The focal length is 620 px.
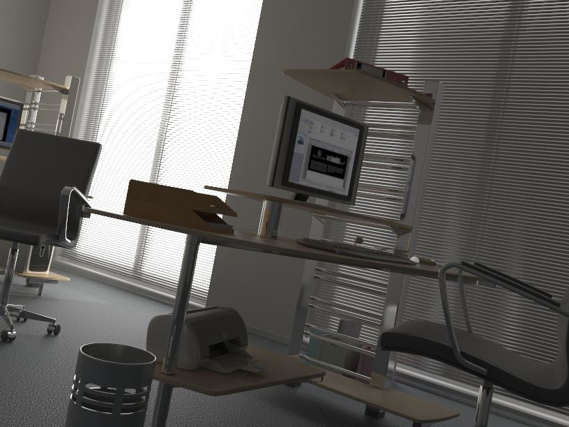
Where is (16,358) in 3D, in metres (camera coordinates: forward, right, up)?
(2.69, -1.18, -0.63)

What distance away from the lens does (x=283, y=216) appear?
4.30 meters

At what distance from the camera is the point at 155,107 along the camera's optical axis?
530 cm

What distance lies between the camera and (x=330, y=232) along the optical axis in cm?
415

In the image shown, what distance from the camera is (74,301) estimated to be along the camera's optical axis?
4.20m

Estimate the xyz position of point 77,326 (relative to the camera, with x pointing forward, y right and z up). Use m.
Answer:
(3.51, -1.18, -0.64)

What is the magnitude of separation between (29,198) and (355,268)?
2016mm

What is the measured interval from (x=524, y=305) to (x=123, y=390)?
8.22ft

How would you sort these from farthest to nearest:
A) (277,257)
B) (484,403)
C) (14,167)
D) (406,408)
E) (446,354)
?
(277,257) > (14,167) > (406,408) > (484,403) > (446,354)

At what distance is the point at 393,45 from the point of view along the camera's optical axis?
405 centimetres

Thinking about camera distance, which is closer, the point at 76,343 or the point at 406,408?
the point at 406,408

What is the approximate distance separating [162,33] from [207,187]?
335cm

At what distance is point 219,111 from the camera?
486 centimetres

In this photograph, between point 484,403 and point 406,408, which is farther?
point 406,408

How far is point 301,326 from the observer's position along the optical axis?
3.11m

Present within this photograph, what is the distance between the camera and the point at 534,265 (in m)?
3.41

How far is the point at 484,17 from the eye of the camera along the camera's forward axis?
12.2 ft

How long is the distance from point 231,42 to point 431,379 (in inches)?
115

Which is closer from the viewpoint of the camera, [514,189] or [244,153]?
[514,189]

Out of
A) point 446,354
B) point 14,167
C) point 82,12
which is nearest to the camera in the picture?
point 446,354

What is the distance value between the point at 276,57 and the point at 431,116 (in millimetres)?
1929

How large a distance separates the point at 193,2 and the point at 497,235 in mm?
3307

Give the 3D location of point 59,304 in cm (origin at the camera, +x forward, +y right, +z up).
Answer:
(401, -147, -60)
